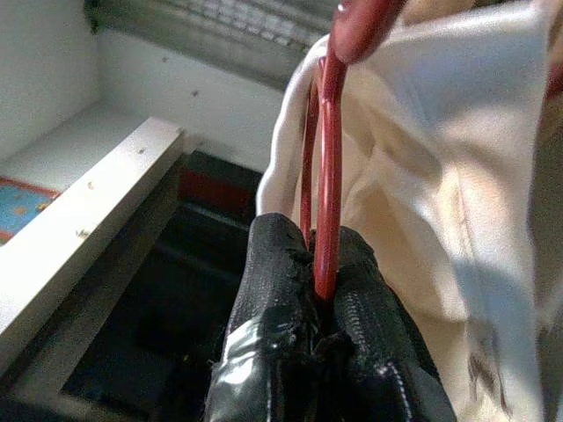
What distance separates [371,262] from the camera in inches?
2.85

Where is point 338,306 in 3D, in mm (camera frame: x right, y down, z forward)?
(10, 18, 64)

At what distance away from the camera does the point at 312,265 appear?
6.9 centimetres

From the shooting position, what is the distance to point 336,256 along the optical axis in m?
0.065

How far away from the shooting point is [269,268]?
0.068m

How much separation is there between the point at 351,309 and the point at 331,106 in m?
0.038

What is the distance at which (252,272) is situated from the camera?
69 millimetres

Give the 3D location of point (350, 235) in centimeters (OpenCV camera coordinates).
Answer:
(1.5, 0.6, 8.1)

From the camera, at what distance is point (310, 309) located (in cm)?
6.2

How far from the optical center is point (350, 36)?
58 mm

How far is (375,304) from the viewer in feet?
0.204

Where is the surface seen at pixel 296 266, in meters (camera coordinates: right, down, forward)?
(0.003, 0.011, 0.068)

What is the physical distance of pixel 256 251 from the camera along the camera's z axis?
75 mm
